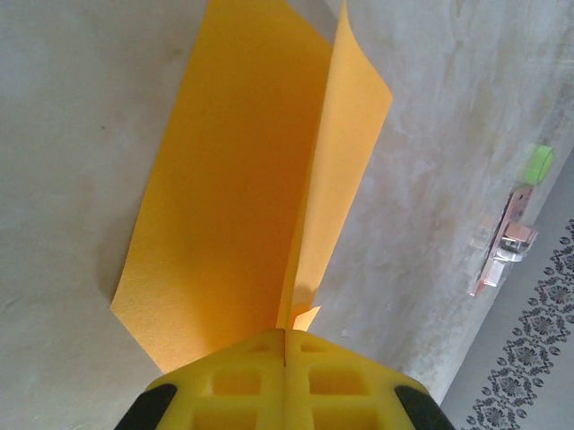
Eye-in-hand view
* **the point at (179,324) z-depth (inches):** 4.5
* **the point at (58,17) z-depth (inches):** 2.7
* **the point at (90,76) z-depth (inches):** 3.0
* **the point at (310,38) z-depth (inches):** 4.3
* **the point at (399,410) z-depth (inches):** 2.2
* **the point at (56,347) z-depth (inches):** 3.6
* **point-to-point distance the point at (179,324)–the point at (90,76) (inches):** 3.0
